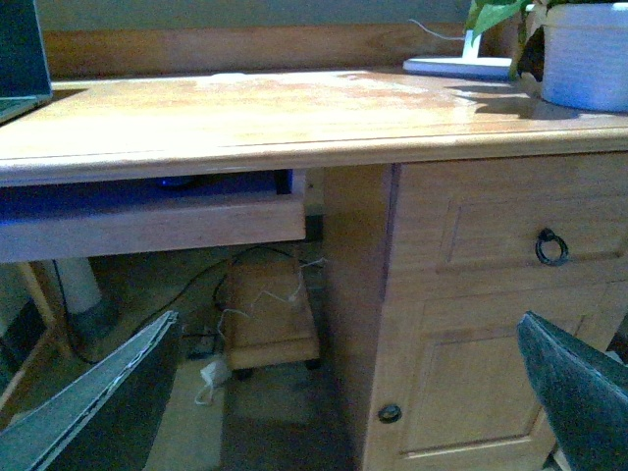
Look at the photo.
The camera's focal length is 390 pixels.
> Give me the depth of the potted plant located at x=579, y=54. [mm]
479 mm.
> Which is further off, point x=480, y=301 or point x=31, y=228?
Farther: point x=480, y=301
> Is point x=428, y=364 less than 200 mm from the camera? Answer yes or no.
no
